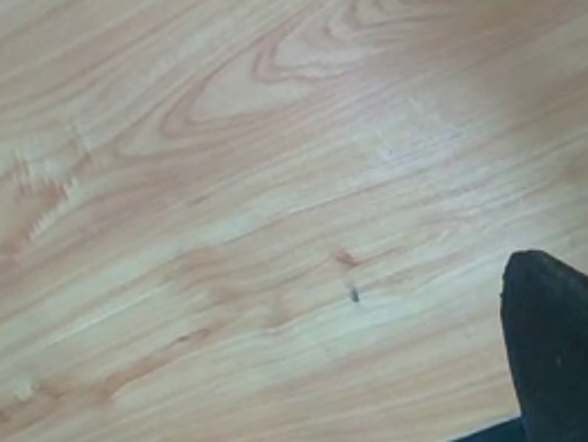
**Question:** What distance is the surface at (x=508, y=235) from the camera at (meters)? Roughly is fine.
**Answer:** 0.37 meters

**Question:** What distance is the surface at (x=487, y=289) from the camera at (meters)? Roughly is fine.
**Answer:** 0.38 meters

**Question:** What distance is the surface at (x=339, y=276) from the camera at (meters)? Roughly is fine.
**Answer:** 0.38 meters

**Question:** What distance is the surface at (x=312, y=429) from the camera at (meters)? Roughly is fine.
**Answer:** 0.41 meters

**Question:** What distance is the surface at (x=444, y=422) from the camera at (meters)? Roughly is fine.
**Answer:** 0.40 meters

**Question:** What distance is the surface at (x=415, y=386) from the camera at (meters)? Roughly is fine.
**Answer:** 0.40 meters

